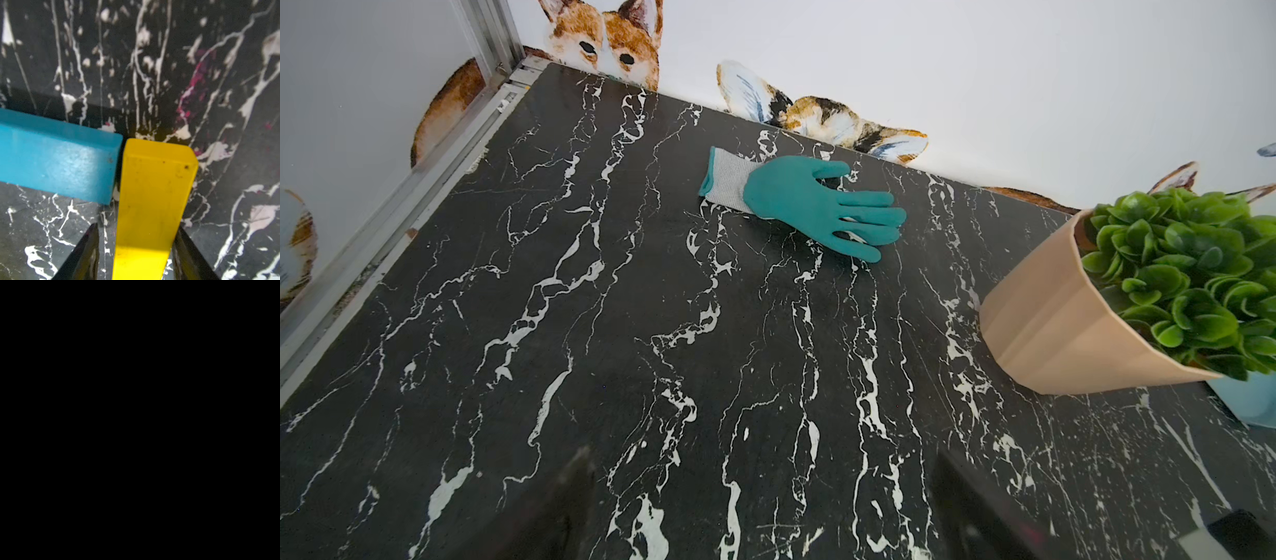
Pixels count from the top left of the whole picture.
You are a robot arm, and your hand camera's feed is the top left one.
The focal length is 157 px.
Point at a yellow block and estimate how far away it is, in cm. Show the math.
Position in the image: (153, 194)
Endpoints: (118, 208), (182, 215)
Size in the image = √((182 - 118)² + (215 - 208)²) = 64 px
True size ≈ 2.9 cm
Distance from the camera = focal length · true size / size in the image = 157 · 2.9 / 64 = 7.1 cm
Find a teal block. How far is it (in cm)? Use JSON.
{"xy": [15, 150], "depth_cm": 6.5}
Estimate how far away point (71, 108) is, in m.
0.071
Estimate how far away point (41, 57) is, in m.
0.064
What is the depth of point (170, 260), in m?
0.107
